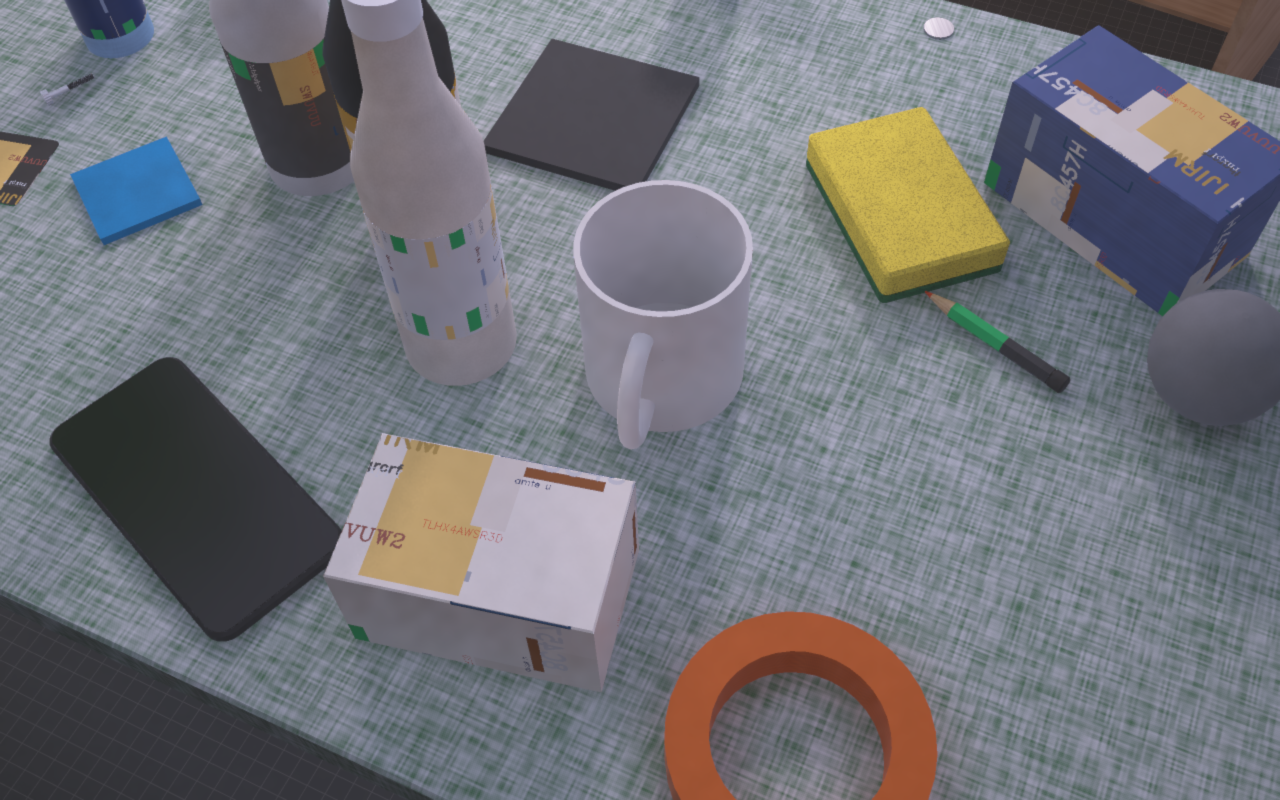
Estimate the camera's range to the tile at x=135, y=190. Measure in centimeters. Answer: I'd estimate 74.4 cm.
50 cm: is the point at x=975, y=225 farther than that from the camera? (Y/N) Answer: Y
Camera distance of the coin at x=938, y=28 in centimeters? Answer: Estimated at 81.1 cm.
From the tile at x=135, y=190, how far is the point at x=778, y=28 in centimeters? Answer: Straight line: 40.6 cm.
